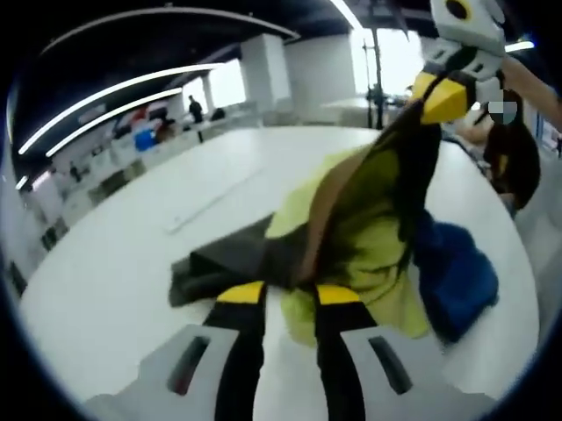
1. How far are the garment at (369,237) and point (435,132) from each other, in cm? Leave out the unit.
9.9
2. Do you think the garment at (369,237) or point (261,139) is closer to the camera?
garment at (369,237)
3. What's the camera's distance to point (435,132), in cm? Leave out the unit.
9.7
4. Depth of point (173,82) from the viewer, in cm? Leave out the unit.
435.0
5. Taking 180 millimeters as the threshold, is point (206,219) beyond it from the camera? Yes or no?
Yes
